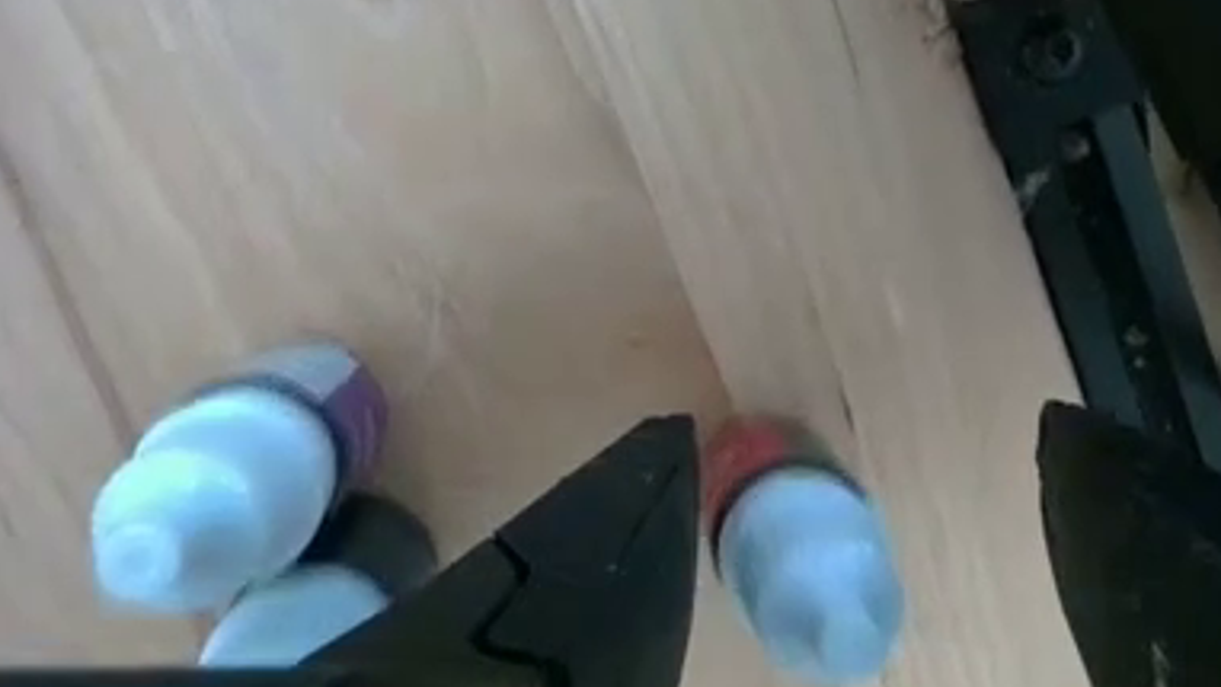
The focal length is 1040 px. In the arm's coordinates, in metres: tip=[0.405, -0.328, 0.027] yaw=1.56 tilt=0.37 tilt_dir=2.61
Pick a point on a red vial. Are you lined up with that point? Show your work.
Red vial: pixel (797, 557)
Spot straight below the gripper: (813, 400)
Error right in the image: about -0.009 m
Error up in the image: about -0.009 m
Image right, in the arm's axes = (cos(yaw), sin(yaw)) = (cos(1.56), sin(1.56)) = (0.011, 1.000)
Image up, in the arm's axes = (-sin(yaw), cos(yaw)) = (-1.000, 0.011)
Move = error right * image right + error up * image up = -0.009 * (0.011, 1.000) + (-0.009) * (-1.000, 0.011) = (0.009, -0.009) m
Target = tip + move = (0.405, -0.328) + (0.009, -0.009) = (0.414, -0.337) m
Distance to move = sqrt(0.009^2 + (-0.009)^2) = 0.013 m
Lined up (within 0.02 m)? 0.013 < 0.02, so yes
